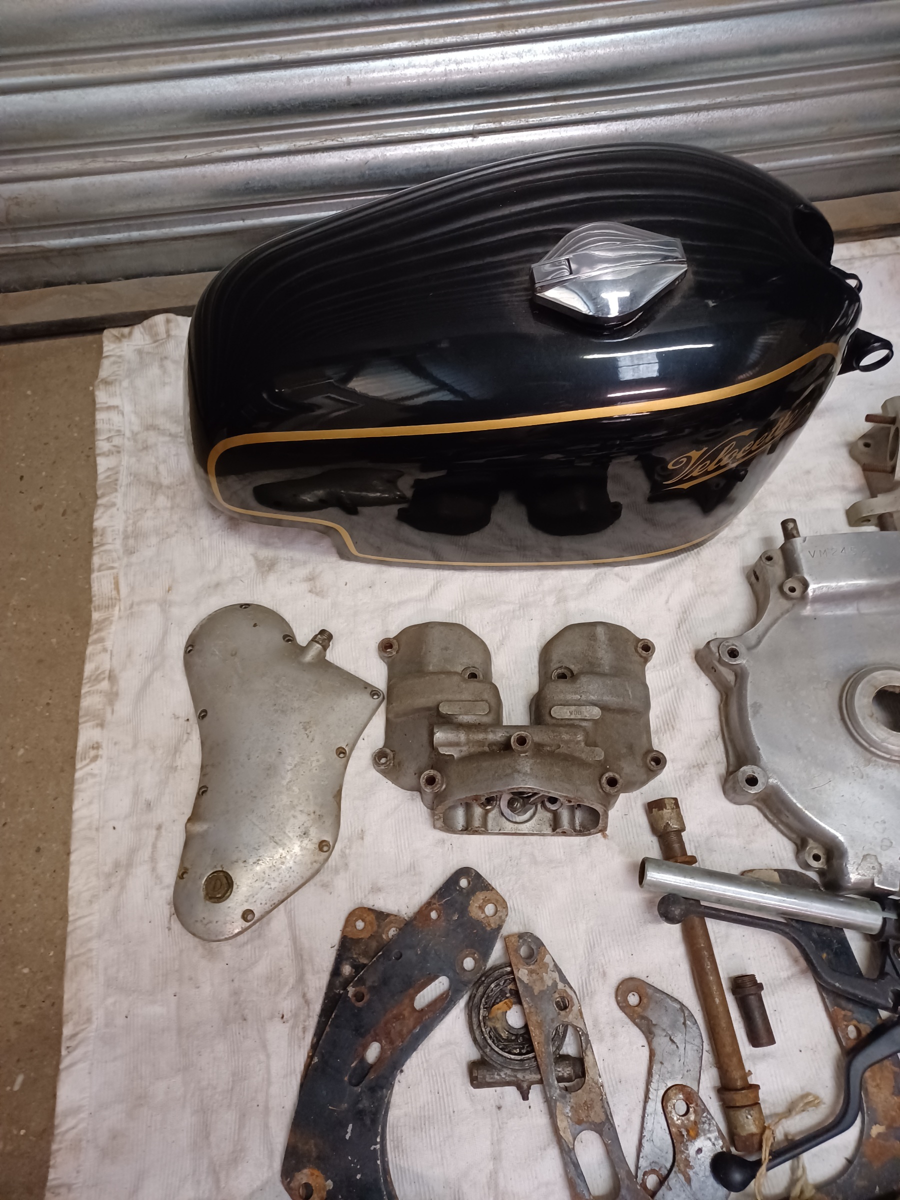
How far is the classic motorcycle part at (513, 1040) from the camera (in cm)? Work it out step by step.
Edge pixels: (508, 963), (508, 1085)
Actual span ~ 8.9 cm
Span in pixels = 1085 - 963 = 122 px
Focal length ~ 870 px
Distance from the camera = focal length * actual span / span in pixels = 870 * 8.9 / 122 = 63.5 cm
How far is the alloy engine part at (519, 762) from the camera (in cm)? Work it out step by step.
Edge pixels: (373, 758), (667, 760)
Actual span ~ 24.3 cm
Span in pixels = sqrt((667 - 373)**2 + (760 - 758)**2) = 294 px
Distance from the camera = focal length * actual span / span in pixels = 870 * 24.3 / 294 = 71.9 cm
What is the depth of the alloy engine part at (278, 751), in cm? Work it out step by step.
Edge pixels: (242, 603), (227, 939)
Actual span ~ 28.4 cm
Span in pixels = sqrt((242 - 227)**2 + (939 - 603)**2) = 336 px
Distance from the camera = focal length * actual span / span in pixels = 870 * 28.4 / 336 = 73.5 cm
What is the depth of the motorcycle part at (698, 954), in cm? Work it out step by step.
Edge pixels: (662, 798), (755, 1152)
Actual span ~ 27.6 cm
Span in pixels = sqrt((755 - 662)**2 + (1152 - 798)**2) = 366 px
Distance from the camera = focal length * actual span / span in pixels = 870 * 27.6 / 366 = 65.6 cm
